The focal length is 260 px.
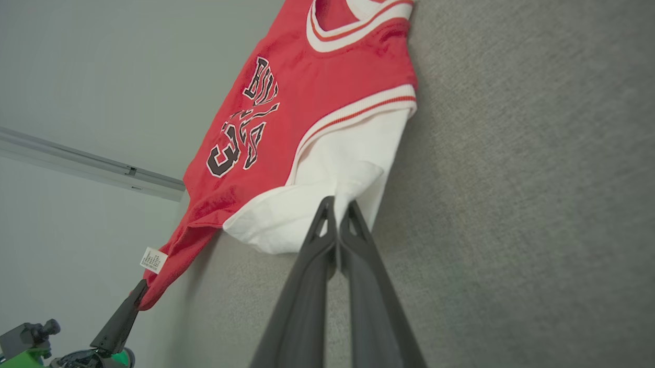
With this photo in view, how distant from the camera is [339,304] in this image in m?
0.159

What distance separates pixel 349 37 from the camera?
0.612 feet

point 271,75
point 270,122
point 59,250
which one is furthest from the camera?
point 59,250

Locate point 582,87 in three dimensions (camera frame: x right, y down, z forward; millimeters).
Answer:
(96, -36, 93)

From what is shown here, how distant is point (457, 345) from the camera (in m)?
0.111

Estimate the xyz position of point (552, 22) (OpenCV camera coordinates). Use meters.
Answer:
(0.096, -0.069, 0.104)

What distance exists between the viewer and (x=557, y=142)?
0.096m

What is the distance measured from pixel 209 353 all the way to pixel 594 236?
0.338 m

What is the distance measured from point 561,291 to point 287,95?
0.238m

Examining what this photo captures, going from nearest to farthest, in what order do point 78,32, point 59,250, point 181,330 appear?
point 181,330 < point 78,32 < point 59,250

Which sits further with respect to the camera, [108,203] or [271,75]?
[108,203]

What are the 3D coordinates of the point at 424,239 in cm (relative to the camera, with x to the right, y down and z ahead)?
(4.8, 2.7, 12.7)

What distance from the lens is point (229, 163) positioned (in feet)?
1.068

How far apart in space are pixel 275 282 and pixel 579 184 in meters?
0.195

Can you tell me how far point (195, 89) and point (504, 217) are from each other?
37.10 inches

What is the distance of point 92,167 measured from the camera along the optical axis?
3.196 feet

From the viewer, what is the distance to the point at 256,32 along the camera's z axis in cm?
72.1

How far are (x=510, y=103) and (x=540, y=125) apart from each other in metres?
0.016

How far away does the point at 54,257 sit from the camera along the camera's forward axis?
29.00 inches

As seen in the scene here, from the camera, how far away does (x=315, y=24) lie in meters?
0.230

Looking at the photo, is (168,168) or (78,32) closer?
(78,32)

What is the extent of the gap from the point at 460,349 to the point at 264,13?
2.675ft
